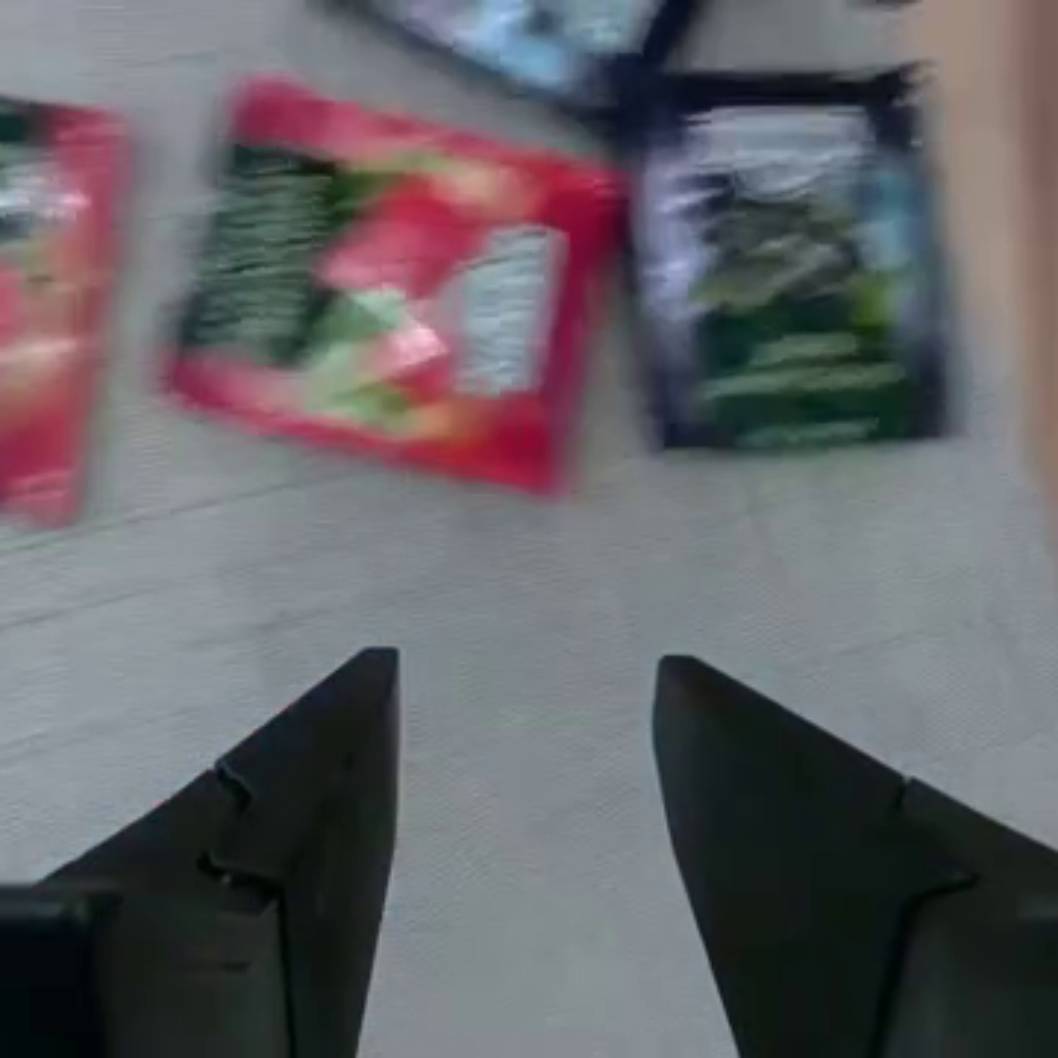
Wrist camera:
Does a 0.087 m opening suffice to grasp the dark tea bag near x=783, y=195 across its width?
Yes.
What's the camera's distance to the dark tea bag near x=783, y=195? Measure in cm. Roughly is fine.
18 cm.
